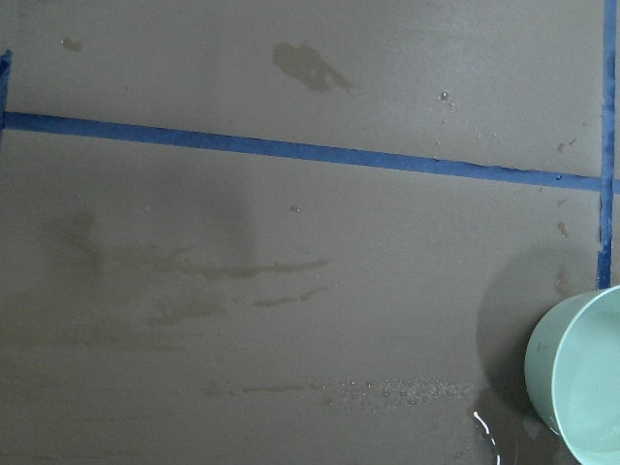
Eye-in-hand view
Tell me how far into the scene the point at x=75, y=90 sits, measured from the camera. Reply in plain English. From where the picture was taken, the point at x=75, y=90 is about 263 mm away.
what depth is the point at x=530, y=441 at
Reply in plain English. The camera sees the point at x=530, y=441 at a depth of 298 mm.
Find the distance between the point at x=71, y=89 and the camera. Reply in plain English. In camera coordinates, the point at x=71, y=89 has a depth of 262 mm.
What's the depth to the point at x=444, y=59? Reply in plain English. The point at x=444, y=59 sits 299 mm from the camera.
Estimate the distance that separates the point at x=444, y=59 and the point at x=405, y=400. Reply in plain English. From the point at x=444, y=59 to the point at x=405, y=400 it is 224 mm.
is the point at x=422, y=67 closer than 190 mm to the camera no
